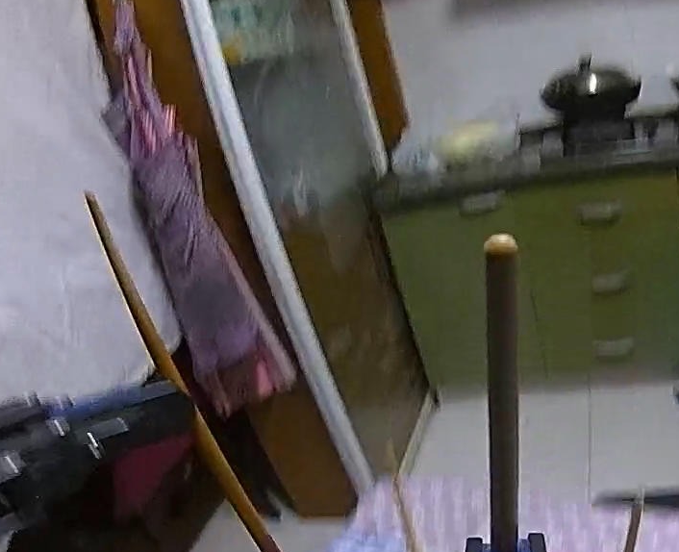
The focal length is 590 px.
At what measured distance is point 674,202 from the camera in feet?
4.786

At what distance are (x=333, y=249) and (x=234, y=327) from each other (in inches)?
14.24

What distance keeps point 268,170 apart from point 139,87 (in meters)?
0.374

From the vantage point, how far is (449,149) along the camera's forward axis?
187.5 centimetres

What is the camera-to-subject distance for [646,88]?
182.4cm

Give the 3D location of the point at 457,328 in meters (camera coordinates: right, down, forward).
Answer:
(0.379, 0.168, 1.883)

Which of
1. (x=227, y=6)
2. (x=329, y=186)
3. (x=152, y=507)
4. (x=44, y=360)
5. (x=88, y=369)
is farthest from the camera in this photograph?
(x=329, y=186)

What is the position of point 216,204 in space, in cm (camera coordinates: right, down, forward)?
(-28.4, -17.0, 134.3)

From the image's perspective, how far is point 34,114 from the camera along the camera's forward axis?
1.104m

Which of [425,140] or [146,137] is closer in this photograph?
[146,137]

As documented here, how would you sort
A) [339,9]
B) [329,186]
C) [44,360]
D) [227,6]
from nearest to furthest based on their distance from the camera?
[44,360]
[227,6]
[329,186]
[339,9]

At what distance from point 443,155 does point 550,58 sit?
0.547 m

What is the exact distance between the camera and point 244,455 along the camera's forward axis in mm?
1729

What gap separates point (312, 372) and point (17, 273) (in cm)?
71.2

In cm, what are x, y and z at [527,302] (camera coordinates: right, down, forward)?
(57.1, 7.4, 175.0)

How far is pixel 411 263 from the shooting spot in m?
1.835

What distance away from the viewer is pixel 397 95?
7.006 feet

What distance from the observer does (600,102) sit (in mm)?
1599

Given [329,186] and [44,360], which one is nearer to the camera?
[44,360]

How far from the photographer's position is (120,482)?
53.39 inches

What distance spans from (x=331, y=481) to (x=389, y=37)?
1.560 m

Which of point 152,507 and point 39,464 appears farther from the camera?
point 152,507

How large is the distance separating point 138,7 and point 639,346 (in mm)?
1707
